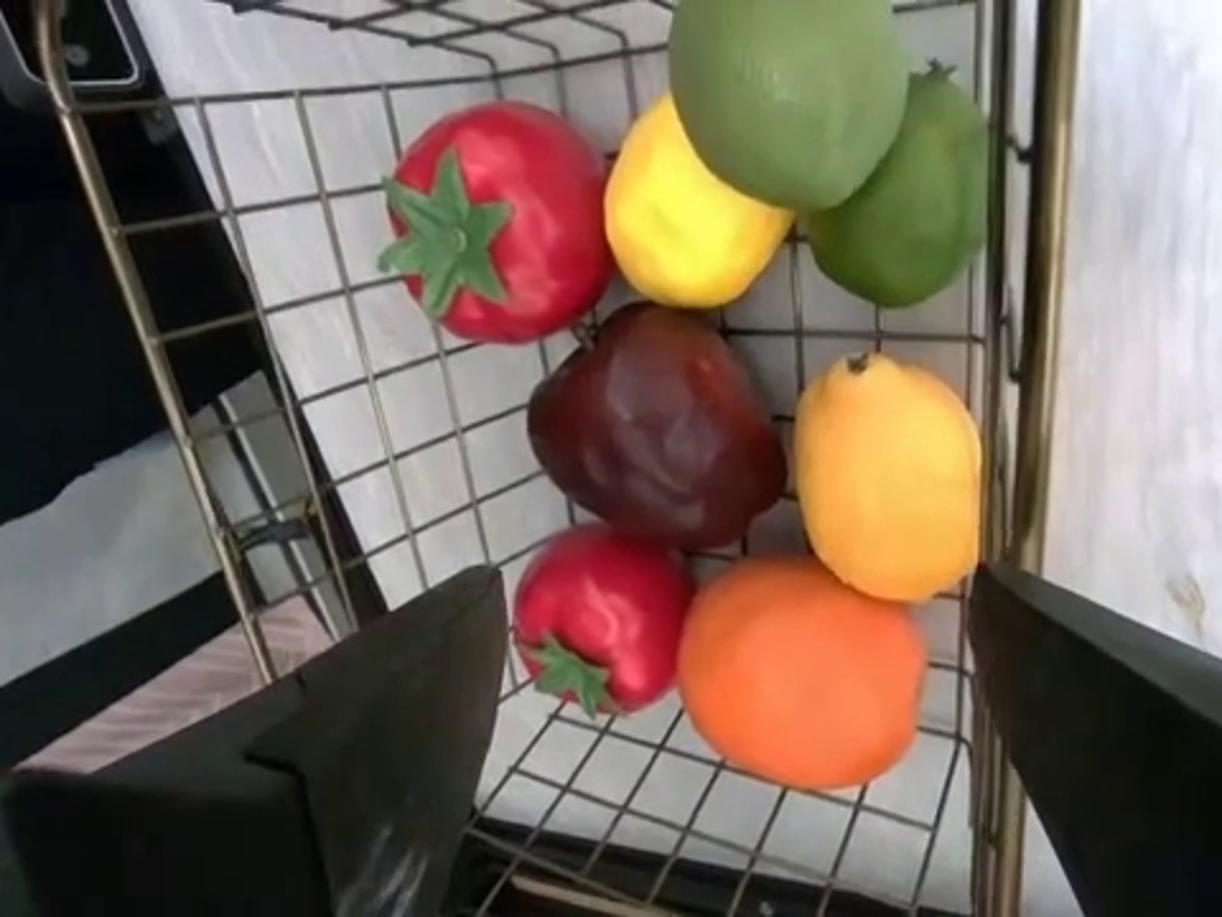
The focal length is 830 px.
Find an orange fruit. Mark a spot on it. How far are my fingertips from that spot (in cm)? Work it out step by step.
Where the fingertips would meet: at (745, 606), depth: about 10.9 cm
Orange fruit: at (800, 650), depth: about 23.2 cm
Forward = object depth - fingertip depth = 23.2 - 10.9 = 12.3 cm
Right of the fingertips: about 2.8 cm
Down from the fingertips: about 3.3 cm
Straight-line distance = sqrt(forward^2 + right^2 + down^2) = sqrt(12.3^2 + 2.8^2 + 3.3^2) = 13.0 cm
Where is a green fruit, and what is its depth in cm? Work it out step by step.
Pixel: (785, 64)
Edges: (675, 105), (902, 105)
Apparent size = 902 - 675 = 227 px
Real size: about 4.7 cm
Depth = focal length * real size / apparent size = 830 * 4.7 / 227 = 17.2 cm
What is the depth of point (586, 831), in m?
0.426
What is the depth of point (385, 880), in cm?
7.2
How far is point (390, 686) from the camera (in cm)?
7.3
